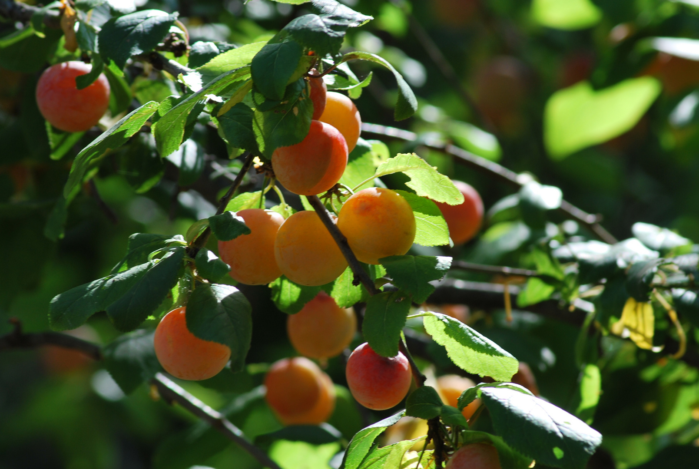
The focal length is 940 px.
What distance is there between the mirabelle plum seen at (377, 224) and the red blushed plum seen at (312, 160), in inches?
~1.3 in
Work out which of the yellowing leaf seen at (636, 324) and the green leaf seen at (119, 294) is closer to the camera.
the green leaf
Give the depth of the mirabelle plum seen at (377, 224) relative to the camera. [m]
~0.332 m
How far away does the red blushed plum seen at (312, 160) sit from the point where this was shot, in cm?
~32.6 cm
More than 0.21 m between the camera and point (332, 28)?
yes
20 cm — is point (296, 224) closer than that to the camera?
no
